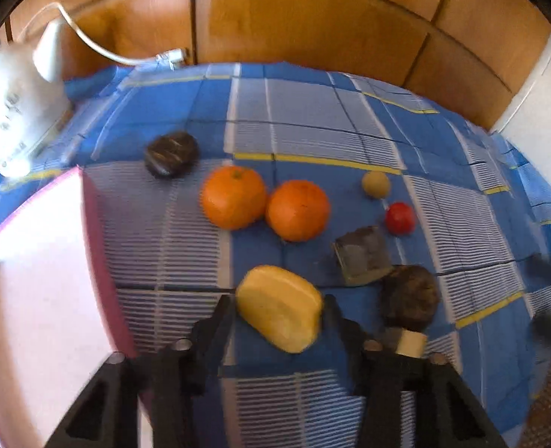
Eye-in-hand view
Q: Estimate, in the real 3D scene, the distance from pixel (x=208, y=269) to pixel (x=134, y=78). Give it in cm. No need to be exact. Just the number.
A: 32
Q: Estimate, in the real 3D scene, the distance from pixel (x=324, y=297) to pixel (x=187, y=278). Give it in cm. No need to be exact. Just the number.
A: 8
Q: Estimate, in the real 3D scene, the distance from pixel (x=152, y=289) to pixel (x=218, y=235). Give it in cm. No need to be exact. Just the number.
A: 5
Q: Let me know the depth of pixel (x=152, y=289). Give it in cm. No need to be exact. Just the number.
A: 12
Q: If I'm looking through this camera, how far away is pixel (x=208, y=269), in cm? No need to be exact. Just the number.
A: 13
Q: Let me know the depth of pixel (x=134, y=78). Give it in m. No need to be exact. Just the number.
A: 0.24
